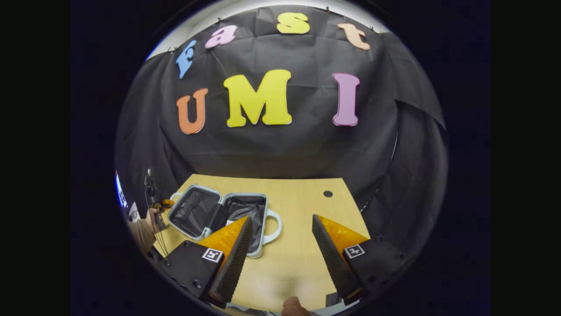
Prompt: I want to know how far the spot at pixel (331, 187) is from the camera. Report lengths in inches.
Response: about 31.8 inches

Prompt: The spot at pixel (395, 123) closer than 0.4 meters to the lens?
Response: no

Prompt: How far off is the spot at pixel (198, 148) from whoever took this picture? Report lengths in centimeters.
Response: about 85.9 centimeters

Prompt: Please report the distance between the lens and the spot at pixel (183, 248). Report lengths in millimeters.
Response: about 71 millimeters

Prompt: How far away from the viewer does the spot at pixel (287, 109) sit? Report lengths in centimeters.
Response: about 67.2 centimeters

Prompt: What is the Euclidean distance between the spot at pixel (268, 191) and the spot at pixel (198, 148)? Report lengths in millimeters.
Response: about 574 millimeters

